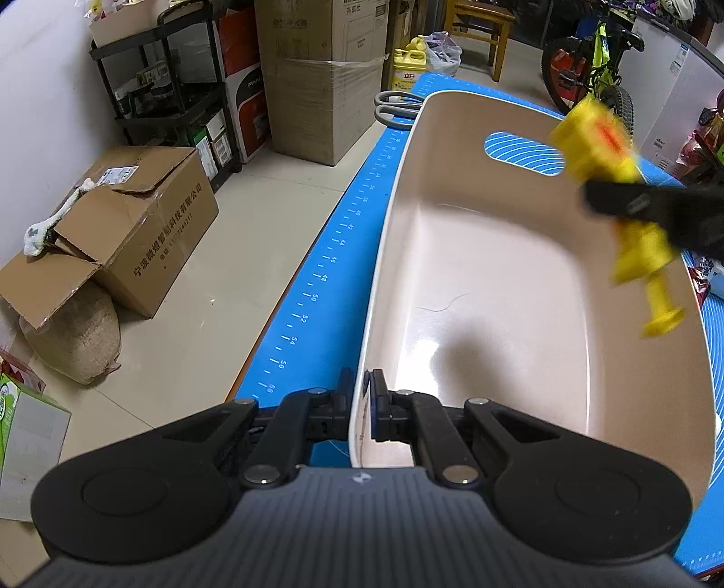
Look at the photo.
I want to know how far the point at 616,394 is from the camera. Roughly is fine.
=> 20 cm
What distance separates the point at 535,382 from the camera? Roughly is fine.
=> 23 cm
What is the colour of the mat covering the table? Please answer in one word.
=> Blue
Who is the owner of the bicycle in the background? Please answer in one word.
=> Unknown
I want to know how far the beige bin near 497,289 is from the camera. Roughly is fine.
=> 27 cm
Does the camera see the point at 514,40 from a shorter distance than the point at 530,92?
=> no
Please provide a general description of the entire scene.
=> A black gripper is positioned at the edge of a table, over a large, pale container with an oval opening at its far end. A blurred yellow object is visible on the right, near a dark shape. The surrounding room has a tiled floor and holds cardboard boxes, a black shelf unit, a wooden stool and a bicycle.
